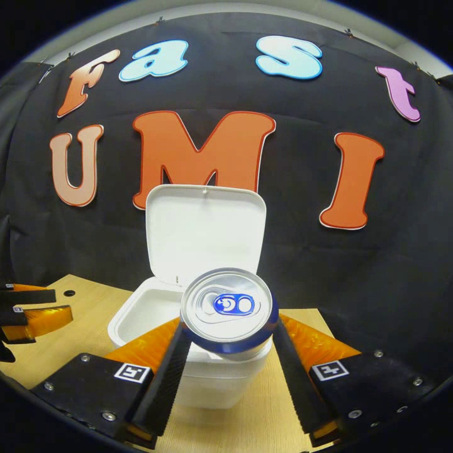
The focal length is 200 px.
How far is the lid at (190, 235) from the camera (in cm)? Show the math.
Actual span ≈ 18.8 cm
Edges: (146, 235), (263, 235)
Span in the image = 263 − 146 = 117 px
Distance = focal length × actual span ÷ span in the image = 200 × 18.8 ÷ 117 = 32.1 cm
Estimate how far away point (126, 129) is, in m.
0.41
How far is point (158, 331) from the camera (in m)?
0.12
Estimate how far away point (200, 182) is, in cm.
46.1
